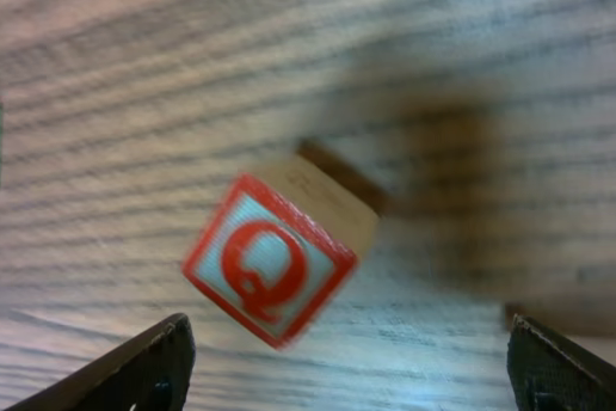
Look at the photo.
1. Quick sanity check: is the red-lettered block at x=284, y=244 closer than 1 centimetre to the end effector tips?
No.
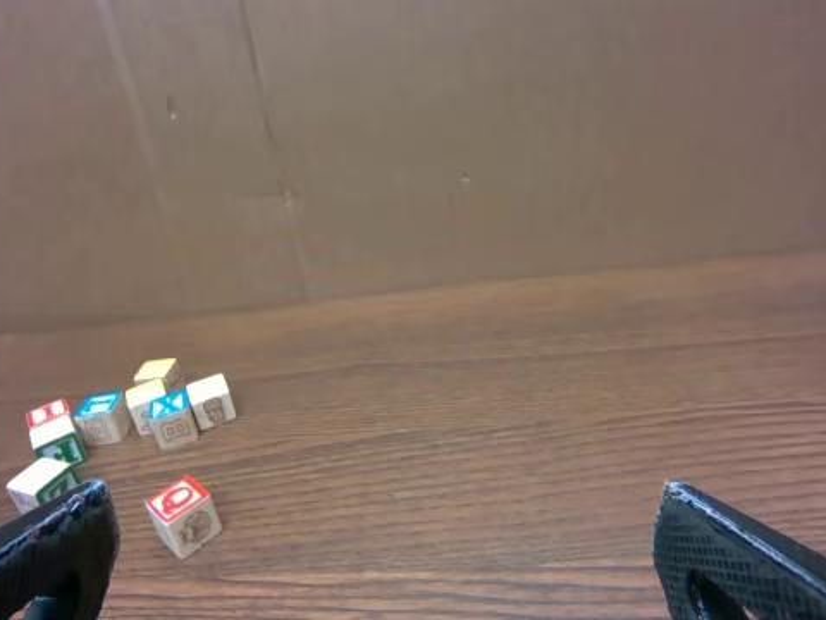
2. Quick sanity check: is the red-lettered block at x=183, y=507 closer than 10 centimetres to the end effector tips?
No.
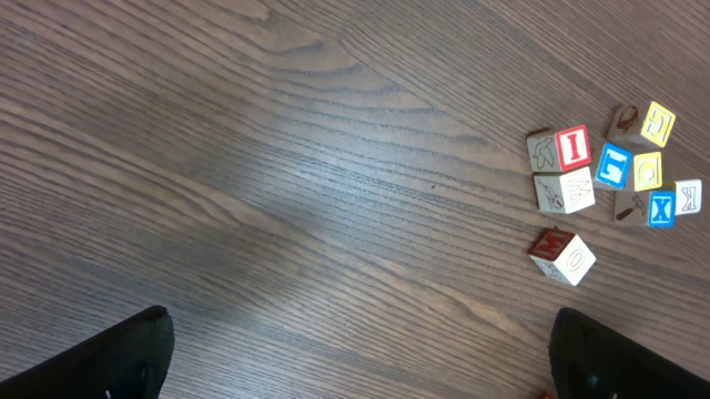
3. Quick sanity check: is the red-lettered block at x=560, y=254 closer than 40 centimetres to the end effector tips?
Yes.
